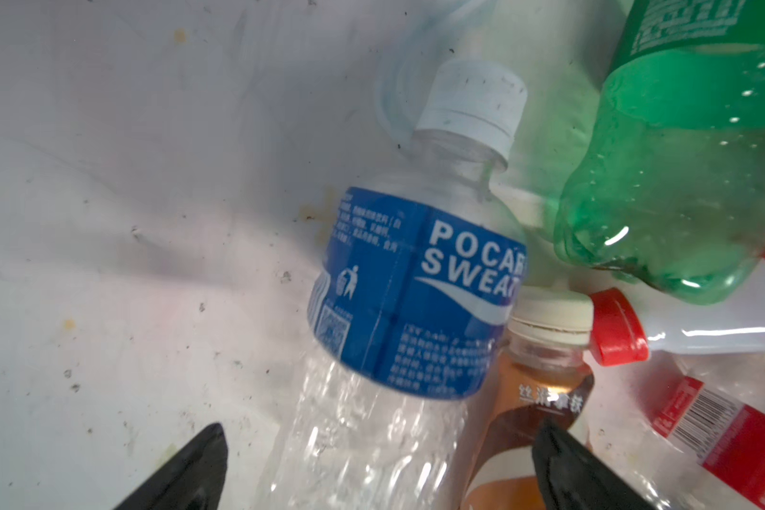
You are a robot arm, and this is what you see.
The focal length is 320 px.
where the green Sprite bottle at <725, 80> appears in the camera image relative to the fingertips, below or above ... Above.
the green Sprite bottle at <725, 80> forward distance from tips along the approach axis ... 39 mm.
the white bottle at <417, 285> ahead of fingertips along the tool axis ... 8 mm.
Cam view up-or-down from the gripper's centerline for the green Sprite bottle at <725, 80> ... Up.
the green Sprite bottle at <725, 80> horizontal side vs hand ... Right.
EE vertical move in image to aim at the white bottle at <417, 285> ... Up.
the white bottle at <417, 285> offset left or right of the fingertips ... Right by 11 mm.
